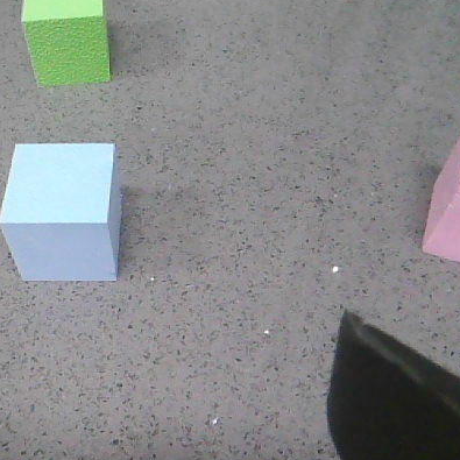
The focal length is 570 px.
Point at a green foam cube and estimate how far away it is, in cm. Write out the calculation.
Location: (63, 19)
Edges: (25, 32), (106, 27)
Size in pixels = √((106 - 25)² + (32 - 27)²) = 81 px
Physical size ≈ 6.1 cm
Depth = focal length × physical size / size in pixels = 570 × 6.1 / 81 = 42.9 cm
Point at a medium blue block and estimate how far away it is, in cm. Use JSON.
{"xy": [61, 213], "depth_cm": 31.2}
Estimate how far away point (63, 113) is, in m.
0.454
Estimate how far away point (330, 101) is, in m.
0.447
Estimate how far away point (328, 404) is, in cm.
10.7
